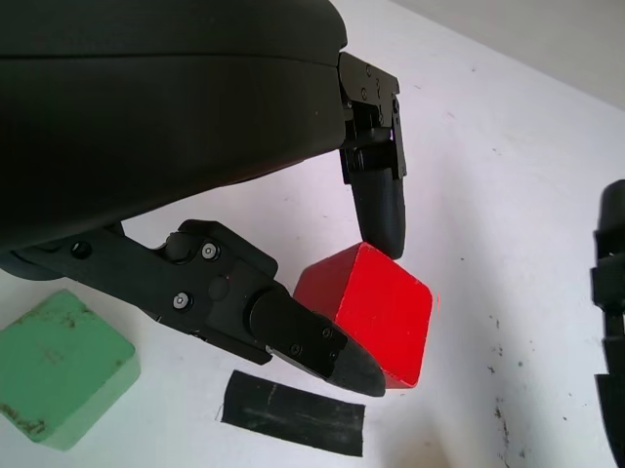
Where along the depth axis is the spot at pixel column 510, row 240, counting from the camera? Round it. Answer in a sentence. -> The depth of the spot at pixel column 510, row 240 is 31 centimetres.
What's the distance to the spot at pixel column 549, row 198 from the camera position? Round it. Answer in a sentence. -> The estimated depth of the spot at pixel column 549, row 198 from the camera is 35 centimetres.
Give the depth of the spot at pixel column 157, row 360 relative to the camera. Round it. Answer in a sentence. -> The camera is separated from the spot at pixel column 157, row 360 by 20 centimetres.
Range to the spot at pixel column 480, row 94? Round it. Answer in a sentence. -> From where the picture was taken, the spot at pixel column 480, row 94 is about 38 centimetres away.
